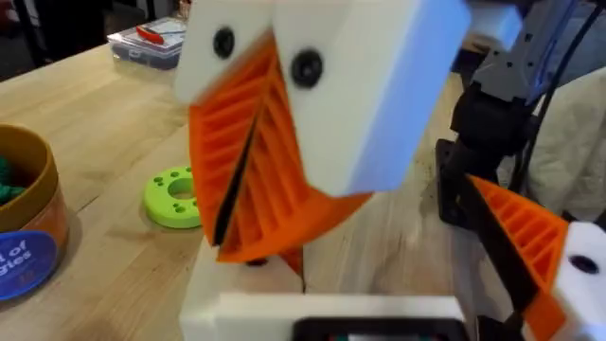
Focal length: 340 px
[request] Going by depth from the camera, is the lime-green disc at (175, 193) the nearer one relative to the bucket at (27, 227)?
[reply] no
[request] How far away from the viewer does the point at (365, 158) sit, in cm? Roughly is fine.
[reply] 9 cm
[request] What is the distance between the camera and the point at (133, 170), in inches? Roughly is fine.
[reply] 17 in
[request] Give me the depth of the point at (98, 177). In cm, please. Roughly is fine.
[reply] 41 cm
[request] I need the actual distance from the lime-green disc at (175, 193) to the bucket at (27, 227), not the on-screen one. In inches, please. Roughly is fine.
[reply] 6 in
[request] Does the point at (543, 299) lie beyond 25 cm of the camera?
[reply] no
